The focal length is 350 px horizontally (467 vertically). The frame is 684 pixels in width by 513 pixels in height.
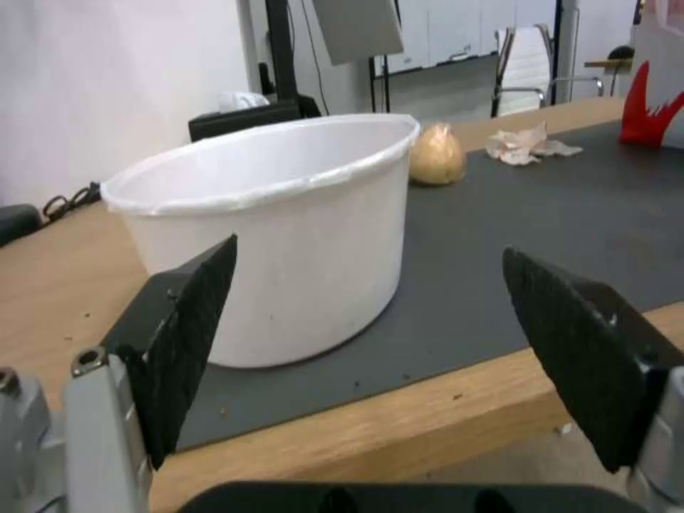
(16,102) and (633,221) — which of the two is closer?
(633,221)

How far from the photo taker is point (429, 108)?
315.9 centimetres

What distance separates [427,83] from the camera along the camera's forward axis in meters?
3.086

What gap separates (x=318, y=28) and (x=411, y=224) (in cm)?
274.0

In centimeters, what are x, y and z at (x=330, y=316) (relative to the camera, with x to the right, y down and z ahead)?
(-0.7, 2.7, 20.9)

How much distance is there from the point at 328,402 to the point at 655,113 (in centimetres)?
55.0

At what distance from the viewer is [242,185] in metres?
0.353

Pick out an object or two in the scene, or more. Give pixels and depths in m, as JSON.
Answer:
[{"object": "bowl", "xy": [286, 228], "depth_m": 0.174}]

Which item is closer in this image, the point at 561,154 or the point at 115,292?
the point at 115,292

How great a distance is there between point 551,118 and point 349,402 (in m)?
0.752

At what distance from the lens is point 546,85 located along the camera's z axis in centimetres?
257.3

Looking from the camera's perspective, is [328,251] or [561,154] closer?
[328,251]

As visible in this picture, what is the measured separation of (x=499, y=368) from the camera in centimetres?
19.4

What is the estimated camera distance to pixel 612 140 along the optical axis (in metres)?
0.521

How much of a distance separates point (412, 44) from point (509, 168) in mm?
2625

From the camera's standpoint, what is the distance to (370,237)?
20.5 cm

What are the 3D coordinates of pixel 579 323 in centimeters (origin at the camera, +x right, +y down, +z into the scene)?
(6.0, 1.3, 8.6)

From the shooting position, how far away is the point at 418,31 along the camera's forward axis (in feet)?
9.140
